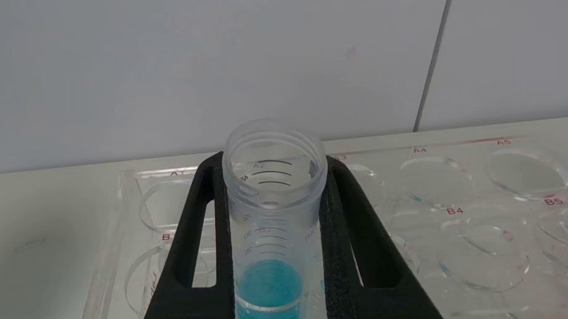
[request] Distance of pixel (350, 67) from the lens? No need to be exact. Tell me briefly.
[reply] In camera coordinates, pixel (350, 67) has a depth of 28cm.
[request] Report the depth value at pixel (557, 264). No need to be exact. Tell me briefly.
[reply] From where the picture was taken, pixel (557, 264) is about 23cm away.
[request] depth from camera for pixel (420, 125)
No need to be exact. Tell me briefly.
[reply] Pixel (420, 125) has a depth from the camera of 33cm.
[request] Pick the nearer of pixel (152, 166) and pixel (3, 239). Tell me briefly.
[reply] Of pixel (3, 239) and pixel (152, 166), the one nearer the lens is pixel (3, 239).
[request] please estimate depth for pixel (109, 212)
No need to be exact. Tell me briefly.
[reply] The z-distance from the camera to pixel (109, 212) is 27cm.
